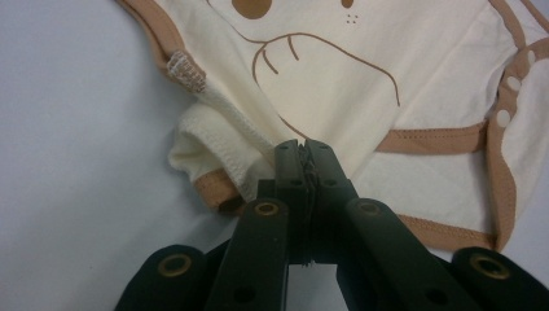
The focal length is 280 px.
3D distance between the spot at (140, 127) and the spot at (452, 158)	13.9 centimeters.
the spot at (473, 42)–the spot at (189, 97) distance	16.6 centimeters.
the spot at (140, 127) z-depth	11.2 centimeters.
